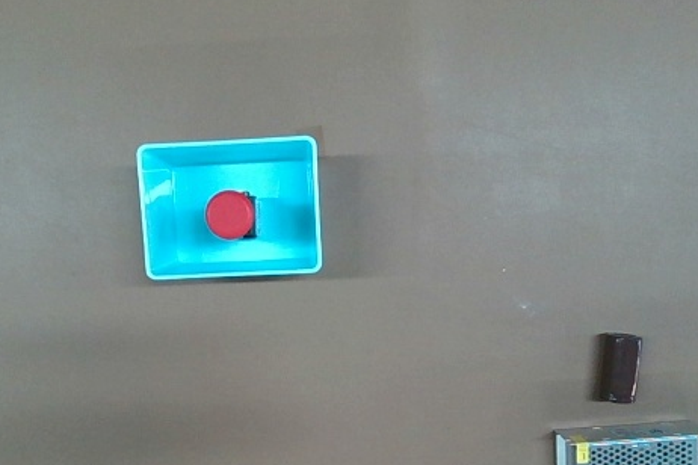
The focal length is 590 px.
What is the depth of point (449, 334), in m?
0.546
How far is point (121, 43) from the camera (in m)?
0.522
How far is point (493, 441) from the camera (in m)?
0.558
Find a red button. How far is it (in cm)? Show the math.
Position in the image: (230, 213)
Edges: (204, 215), (256, 215)
Size in pixels = 256 - 204 = 52 px
Real size: about 4.1 cm
Depth = focal length * real size / size in pixels = 590 * 4.1 / 52 = 46.5 cm
